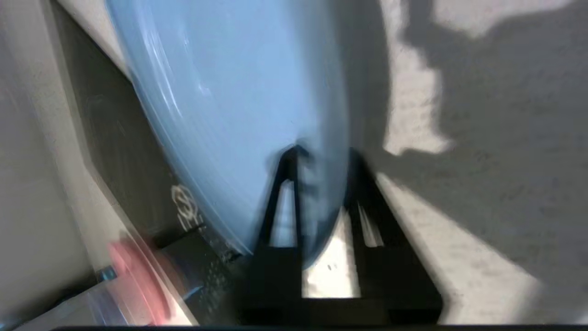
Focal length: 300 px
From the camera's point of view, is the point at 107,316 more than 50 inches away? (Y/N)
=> N
